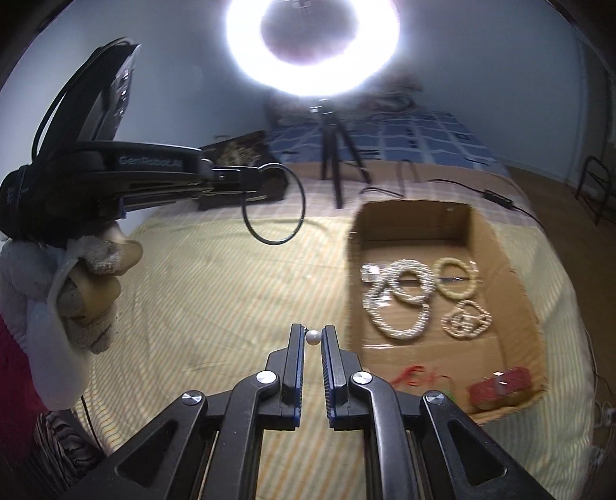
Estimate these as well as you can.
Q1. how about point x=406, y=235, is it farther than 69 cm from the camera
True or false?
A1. false

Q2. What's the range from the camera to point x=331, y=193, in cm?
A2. 47.1 cm

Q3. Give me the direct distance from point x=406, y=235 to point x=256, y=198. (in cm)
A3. 31.2 cm

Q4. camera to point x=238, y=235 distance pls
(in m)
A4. 0.414 m

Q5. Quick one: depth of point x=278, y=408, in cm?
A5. 6.2 cm

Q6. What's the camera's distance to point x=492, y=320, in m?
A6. 0.201 m

